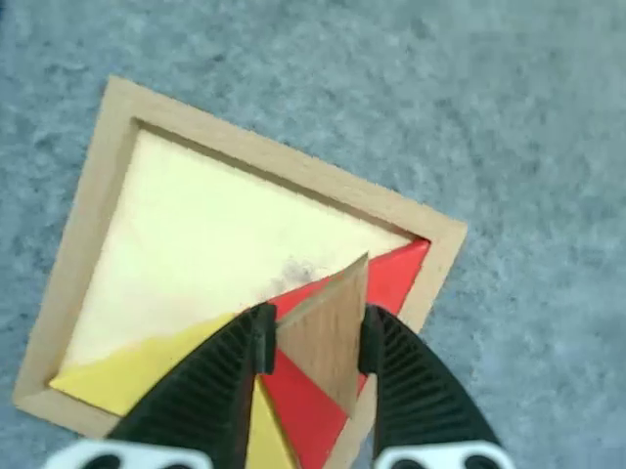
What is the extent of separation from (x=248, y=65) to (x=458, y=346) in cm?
12.0

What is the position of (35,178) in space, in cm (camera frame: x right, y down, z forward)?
(-9.6, -1.9, 14.8)

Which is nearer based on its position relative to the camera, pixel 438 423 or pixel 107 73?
pixel 438 423

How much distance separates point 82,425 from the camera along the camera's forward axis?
0.156 meters

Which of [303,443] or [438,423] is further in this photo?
[303,443]

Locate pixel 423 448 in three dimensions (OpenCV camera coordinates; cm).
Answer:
(1.7, 3.7, 7.7)

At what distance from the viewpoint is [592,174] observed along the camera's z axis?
5.84 inches

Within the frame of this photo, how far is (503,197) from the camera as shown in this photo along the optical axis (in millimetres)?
150

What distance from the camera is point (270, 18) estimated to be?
13.9 centimetres

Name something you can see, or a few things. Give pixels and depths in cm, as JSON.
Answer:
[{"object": "brown wooden triangle", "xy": [327, 337], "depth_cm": 11.6}, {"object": "square wooden tray", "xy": [98, 195], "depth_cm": 14.2}, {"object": "yellow triangle", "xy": [146, 372], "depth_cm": 15.1}, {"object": "red triangle", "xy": [391, 278], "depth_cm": 14.5}]

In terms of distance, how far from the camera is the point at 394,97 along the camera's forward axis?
14.4cm

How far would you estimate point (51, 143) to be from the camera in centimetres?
14.6

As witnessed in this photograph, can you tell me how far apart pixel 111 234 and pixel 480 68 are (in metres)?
0.133

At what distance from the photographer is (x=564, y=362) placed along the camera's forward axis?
0.159m

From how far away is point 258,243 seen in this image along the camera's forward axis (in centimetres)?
15.0

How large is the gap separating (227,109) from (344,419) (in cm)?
11.2

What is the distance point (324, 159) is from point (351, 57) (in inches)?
1.32
